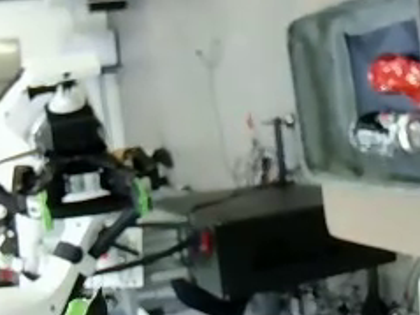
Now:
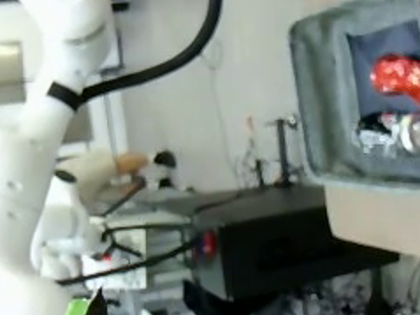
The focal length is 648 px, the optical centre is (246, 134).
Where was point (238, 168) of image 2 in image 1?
[235, 167]
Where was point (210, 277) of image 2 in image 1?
[206, 275]
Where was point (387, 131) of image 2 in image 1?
[384, 130]
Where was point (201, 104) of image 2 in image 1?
[198, 103]
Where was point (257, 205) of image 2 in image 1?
[254, 204]
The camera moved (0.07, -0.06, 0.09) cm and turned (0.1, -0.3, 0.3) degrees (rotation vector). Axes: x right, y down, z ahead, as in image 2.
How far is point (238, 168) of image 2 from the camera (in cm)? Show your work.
Match in image 1: (235, 167)
Lens distortion: small
Without the rotation = (235, 167) rotated by (-0.1, 0.3, -0.3) degrees = (239, 168)
Disparity in x = 239 - 238 = 1 px, too small to triangulate
Depth by eye ~ 379.9 cm
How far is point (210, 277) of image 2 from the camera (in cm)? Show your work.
Match in image 1: (206, 275)
Lens distortion: small
Without the rotation = (206, 275) rotated by (-0.1, 0.3, -0.3) degrees = (210, 276)
Disparity in y = 276 - 277 = -1 px, too small to triangulate
Depth by eye ~ 194.7 cm
